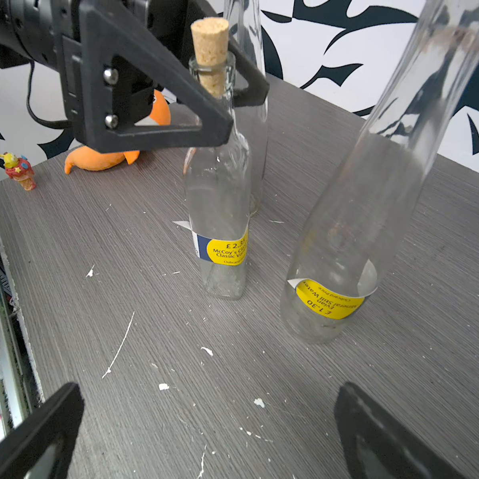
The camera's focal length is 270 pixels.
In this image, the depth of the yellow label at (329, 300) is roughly 22.0 centimeters.
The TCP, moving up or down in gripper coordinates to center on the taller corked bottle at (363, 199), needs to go 3.6 centimeters up.
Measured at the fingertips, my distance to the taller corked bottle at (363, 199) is 13.7 centimeters.
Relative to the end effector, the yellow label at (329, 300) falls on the right.
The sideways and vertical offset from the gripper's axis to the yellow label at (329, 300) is 9.4 centimeters right and 5.1 centimeters down.
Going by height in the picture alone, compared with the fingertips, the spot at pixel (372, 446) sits lower.
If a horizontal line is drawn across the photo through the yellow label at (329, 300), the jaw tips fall below it.
